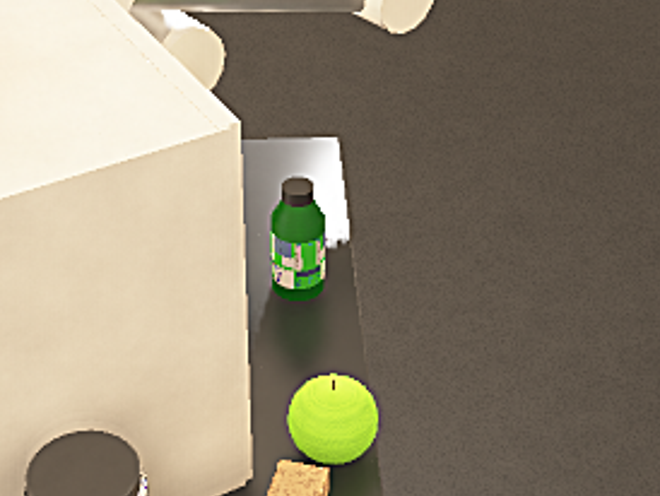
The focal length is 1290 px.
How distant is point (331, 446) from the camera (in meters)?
1.021

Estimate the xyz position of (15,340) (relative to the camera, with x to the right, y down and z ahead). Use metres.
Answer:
(-0.204, 0.060, 0.834)

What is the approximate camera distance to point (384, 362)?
7.893ft

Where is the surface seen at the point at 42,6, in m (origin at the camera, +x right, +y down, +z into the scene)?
(-0.218, -0.183, 0.969)

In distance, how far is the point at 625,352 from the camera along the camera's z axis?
2437 millimetres

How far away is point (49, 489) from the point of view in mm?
851

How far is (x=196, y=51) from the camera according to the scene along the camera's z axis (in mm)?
1264

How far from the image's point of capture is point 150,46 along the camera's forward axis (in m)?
0.919

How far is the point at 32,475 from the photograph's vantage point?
86.1cm

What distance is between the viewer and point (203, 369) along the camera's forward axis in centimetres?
94.2

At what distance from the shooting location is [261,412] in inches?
43.47
